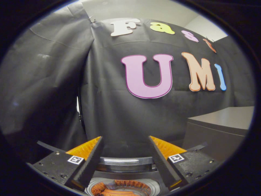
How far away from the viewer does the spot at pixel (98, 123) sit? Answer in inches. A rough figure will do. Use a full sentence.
The spot at pixel (98, 123) appears at a camera distance of 16 inches.
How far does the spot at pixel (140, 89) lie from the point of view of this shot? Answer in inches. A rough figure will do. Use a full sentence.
The camera's distance to the spot at pixel (140, 89) comes out to 19 inches.
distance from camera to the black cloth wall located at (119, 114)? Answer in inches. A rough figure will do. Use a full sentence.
The black cloth wall located at (119, 114) appears at a camera distance of 19 inches.
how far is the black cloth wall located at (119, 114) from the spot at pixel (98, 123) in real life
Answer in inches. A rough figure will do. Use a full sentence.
The spot at pixel (98, 123) and the black cloth wall located at (119, 114) are 5 inches apart.
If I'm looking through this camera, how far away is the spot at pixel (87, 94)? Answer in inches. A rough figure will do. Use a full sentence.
The spot at pixel (87, 94) has a depth from the camera of 15 inches.
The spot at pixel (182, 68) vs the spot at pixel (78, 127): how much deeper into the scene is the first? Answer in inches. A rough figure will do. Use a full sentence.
The front-to-back separation from the spot at pixel (78, 127) back to the spot at pixel (182, 68) is 4 inches.
